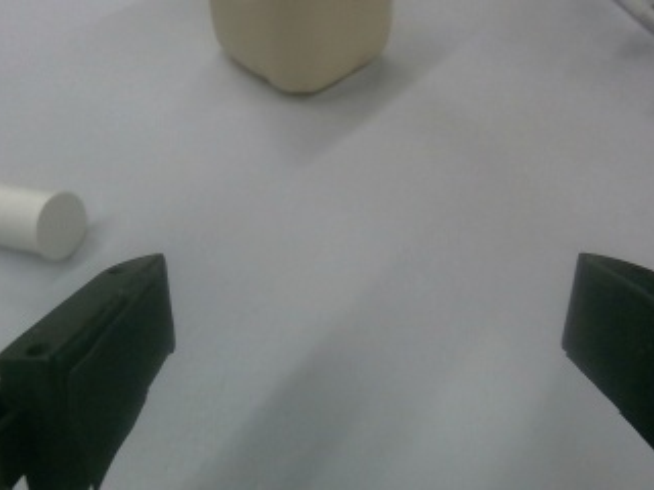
Camera-to-surface at (170, 139) range?
215 millimetres
The surface at (323, 403) and the surface at (70, 37): distance?
262 millimetres
Which lies at a shorter distance from the camera: the surface at (313, 276) or the surface at (530, 464)?
The surface at (530, 464)
In this picture, how far from the camera is the surface at (256, 148)?
213 millimetres
I want to know how far the surface at (323, 403) is from the camera.
146 millimetres
Give the 3D distance separating the surface at (256, 148) and the surface at (170, 139).
43 millimetres
Is the surface at (372, 141) less than 300 millimetres from the camera?
Yes
